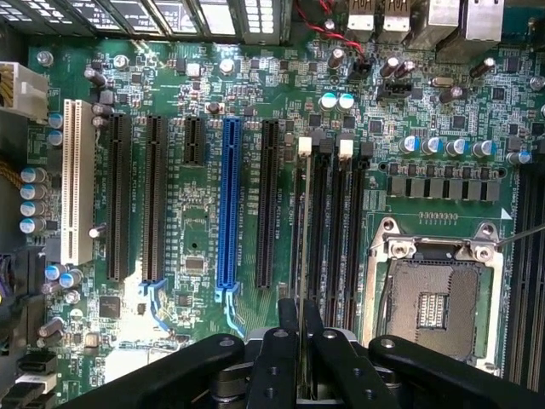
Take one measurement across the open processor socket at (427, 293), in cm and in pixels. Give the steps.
Physical size ≈ 7.7 cm
Endpoints: (366, 290), (500, 298)
Size in pixels = √((500 - 366)² + (298 - 290)²) = 134 px
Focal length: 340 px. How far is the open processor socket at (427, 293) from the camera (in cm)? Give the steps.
Distance from the camera = focal length × physical size / size in pixels = 340 × 7.7 / 134 = 19.5 cm
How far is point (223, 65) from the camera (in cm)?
18.1
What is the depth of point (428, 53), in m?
0.181
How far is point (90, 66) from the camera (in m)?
0.183
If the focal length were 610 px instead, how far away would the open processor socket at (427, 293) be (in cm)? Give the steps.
Distance from the camera = focal length × physical size / size in pixels = 610 × 7.7 / 134 = 35.1 cm
